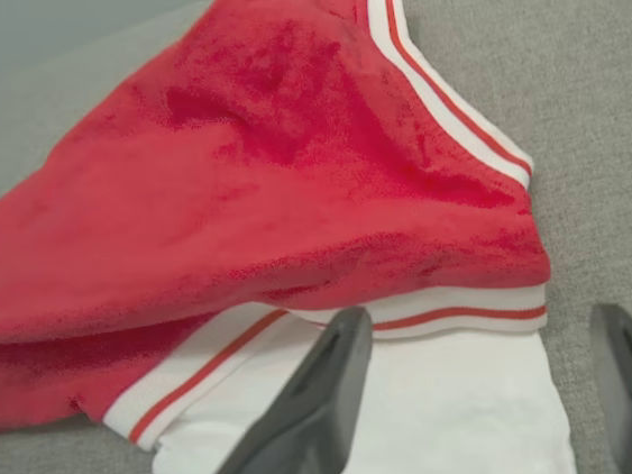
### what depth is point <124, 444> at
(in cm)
About 20.7 cm

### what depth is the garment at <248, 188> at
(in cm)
About 20.1 cm

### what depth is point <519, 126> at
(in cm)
About 20.7 cm

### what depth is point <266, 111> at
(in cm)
About 22.0 cm

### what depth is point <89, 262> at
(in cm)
About 21.2 cm

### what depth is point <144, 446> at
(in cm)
About 19.0 cm

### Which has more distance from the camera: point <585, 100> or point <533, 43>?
Point <533, 43>

